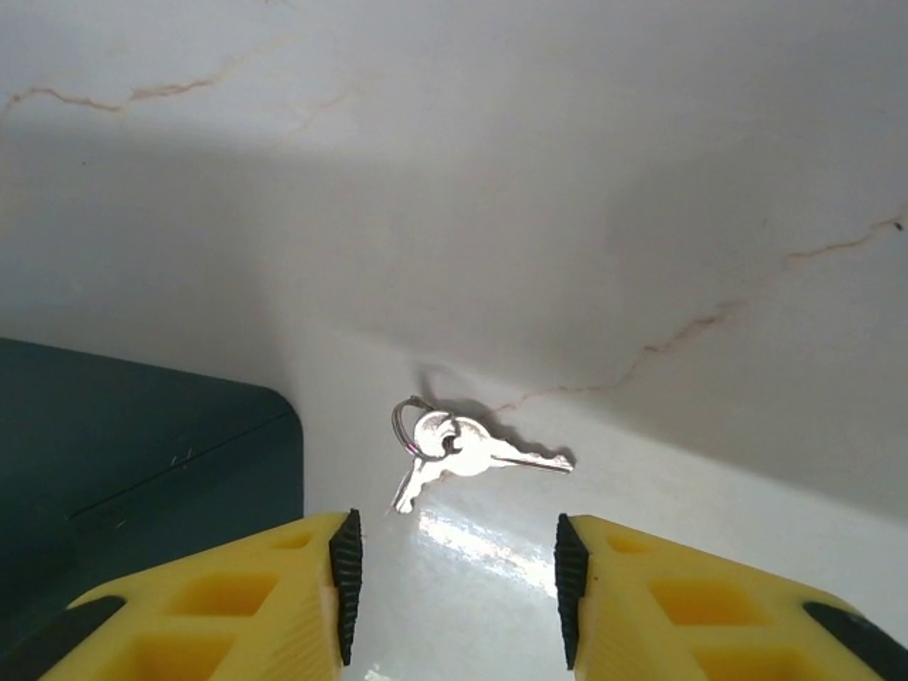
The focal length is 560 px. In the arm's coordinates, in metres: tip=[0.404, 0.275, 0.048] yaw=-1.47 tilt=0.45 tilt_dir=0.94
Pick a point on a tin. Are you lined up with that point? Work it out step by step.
Tin: pixel (142, 454)
Spot straight below the gripper: (507, 469)
Offset right in the picture ~ -0.059 m
Offset up in the picture ~ 0.010 m
Picture right, in the arm's axes = (cos(yaw), sin(yaw)) = (cos(-1.47), sin(-1.47)) = (0.101, -0.995)
Picture up, in the arm's axes = (-sin(yaw), cos(yaw)) = (0.995, 0.101)
Move = offset right * picture right + offset up * picture up = -0.059 * (0.101, -0.995) + 0.010 * (0.995, 0.101) = (0.004, 0.060) m
Target = tip + move = (0.404, 0.275) + (0.004, 0.060) = (0.408, 0.335) m
Distance to move = sqrt(0.004**2 + 0.060**2) = 0.060 m
Lined up (within 0.02 m)? 0.060 >= 0.02, so no
